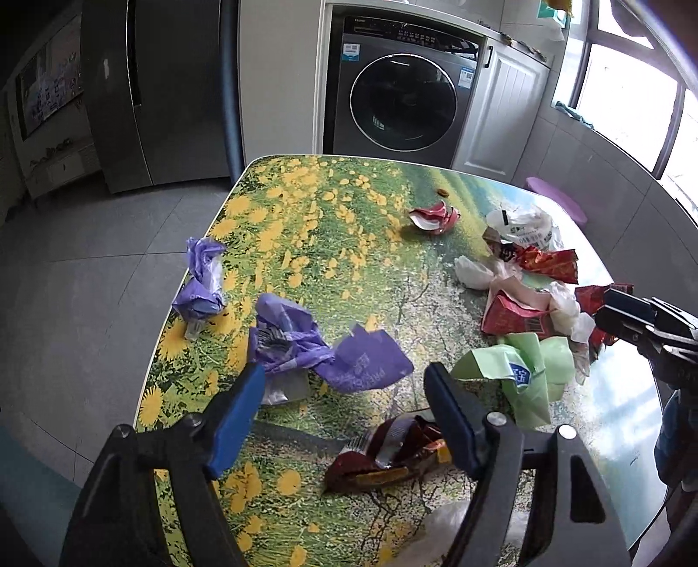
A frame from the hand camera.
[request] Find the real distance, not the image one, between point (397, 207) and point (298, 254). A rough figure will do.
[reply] 14 cm.
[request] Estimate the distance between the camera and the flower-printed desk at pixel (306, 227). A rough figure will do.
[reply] 26 cm.
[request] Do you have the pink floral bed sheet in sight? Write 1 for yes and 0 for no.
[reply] 0
